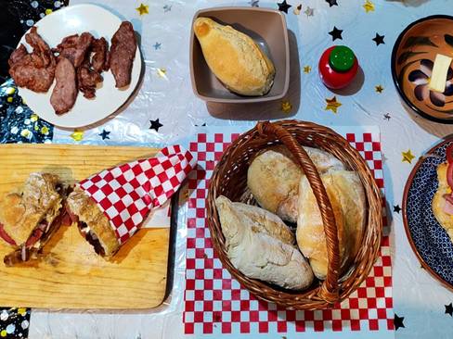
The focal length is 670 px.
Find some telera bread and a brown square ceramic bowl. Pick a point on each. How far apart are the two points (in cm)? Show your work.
Telera bread: pixel (344, 219), depth ≈ 89.6 cm
Brown square ceramic bowl: pixel (261, 34), depth ≈ 104.6 cm
Difference in the image plane ≈ 30.0 cm
Depth difference = 104.6 - 89.6 = 15.0 cm
Distance = √(difference in the image plane² + depth difference²) = √(30.0² + 15.0²) = 33.5 cm
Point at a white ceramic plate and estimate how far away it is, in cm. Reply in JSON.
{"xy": [106, 88], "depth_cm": 102.6}
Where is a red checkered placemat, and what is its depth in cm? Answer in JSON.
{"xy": [237, 301], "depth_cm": 96.1}
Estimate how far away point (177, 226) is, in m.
0.998
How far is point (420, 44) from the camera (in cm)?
105.1
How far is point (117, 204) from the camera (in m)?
0.942
